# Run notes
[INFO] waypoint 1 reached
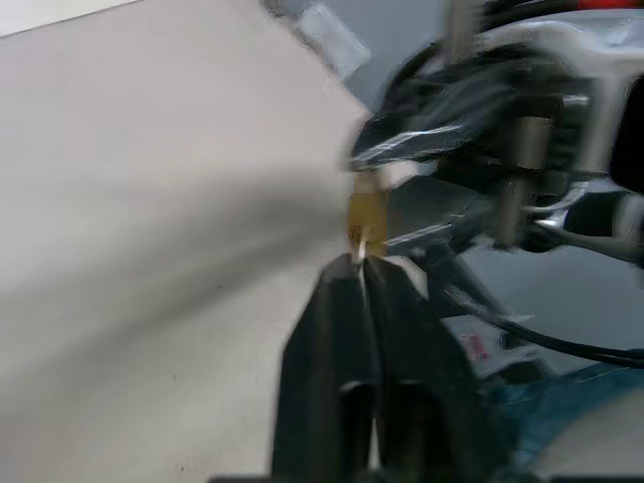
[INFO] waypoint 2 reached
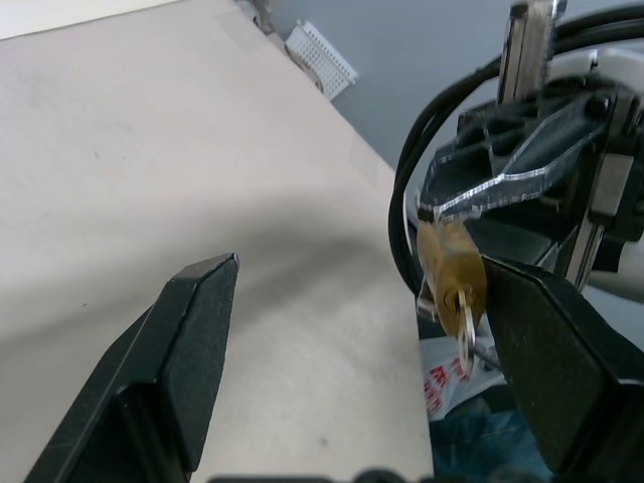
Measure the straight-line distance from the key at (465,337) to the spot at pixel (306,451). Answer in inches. 6.7 inches
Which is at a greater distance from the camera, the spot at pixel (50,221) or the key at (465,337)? The spot at pixel (50,221)
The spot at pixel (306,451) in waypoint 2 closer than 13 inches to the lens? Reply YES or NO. YES
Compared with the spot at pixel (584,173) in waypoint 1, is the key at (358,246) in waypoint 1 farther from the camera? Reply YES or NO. NO
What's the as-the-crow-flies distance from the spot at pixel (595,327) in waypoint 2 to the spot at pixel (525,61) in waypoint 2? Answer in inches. 3.7 inches
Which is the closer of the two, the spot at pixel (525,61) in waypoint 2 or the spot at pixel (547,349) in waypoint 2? The spot at pixel (547,349) in waypoint 2
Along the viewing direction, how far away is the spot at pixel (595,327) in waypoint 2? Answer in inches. 2.6 inches
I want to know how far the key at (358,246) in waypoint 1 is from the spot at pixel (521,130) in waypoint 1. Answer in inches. 2.8 inches
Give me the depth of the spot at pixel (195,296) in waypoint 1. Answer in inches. 8.7 inches
